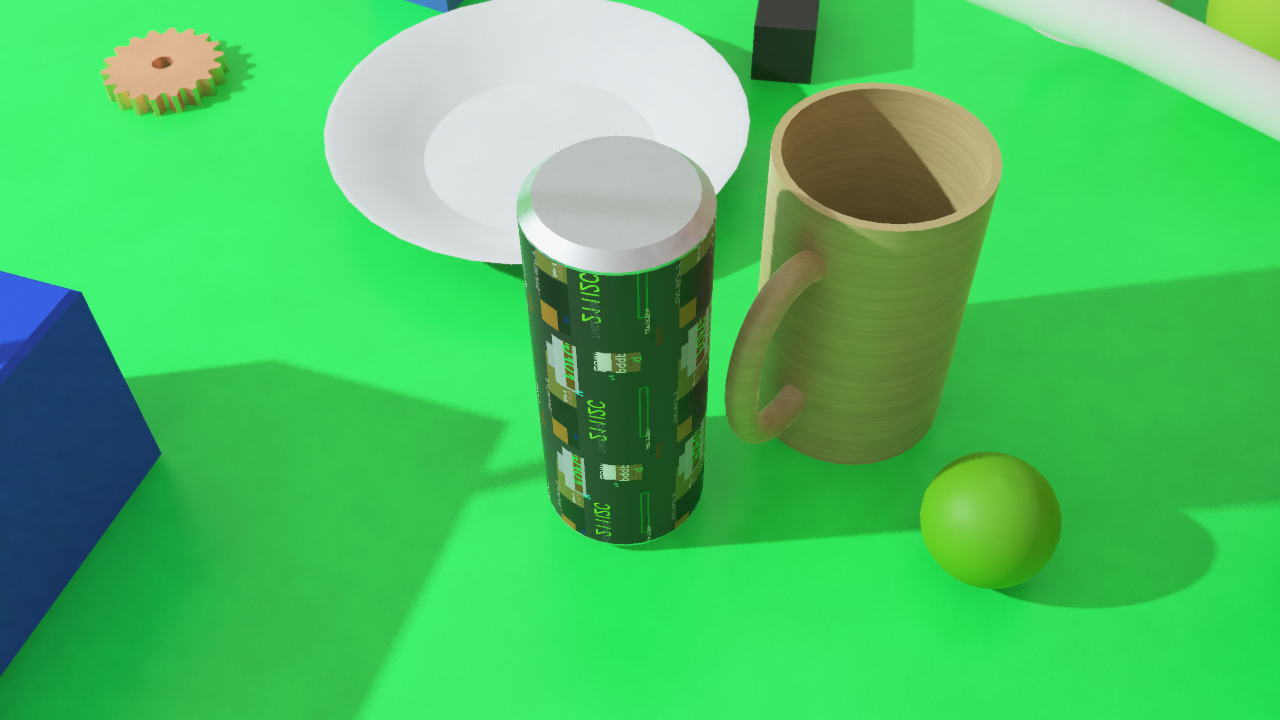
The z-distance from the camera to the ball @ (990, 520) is 375 millimetres.
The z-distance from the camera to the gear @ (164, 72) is 572 millimetres.
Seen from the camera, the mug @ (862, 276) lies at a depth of 368 millimetres.
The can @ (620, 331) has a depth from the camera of 332 millimetres.
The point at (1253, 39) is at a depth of 533 millimetres.
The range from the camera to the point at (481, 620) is 398 millimetres.
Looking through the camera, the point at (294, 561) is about 413 millimetres away.
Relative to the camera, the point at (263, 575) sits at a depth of 409 millimetres.
